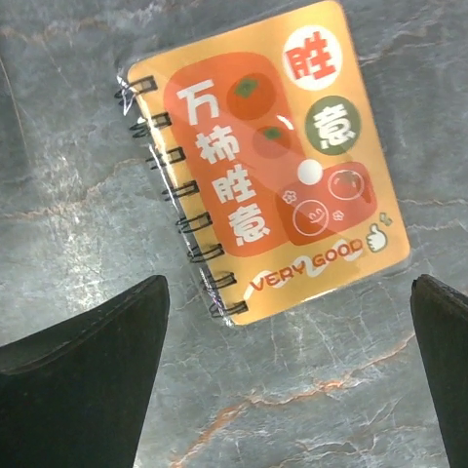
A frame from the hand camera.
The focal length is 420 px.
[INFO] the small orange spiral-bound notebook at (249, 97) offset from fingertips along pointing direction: 2.1 in
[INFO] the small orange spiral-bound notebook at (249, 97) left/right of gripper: left
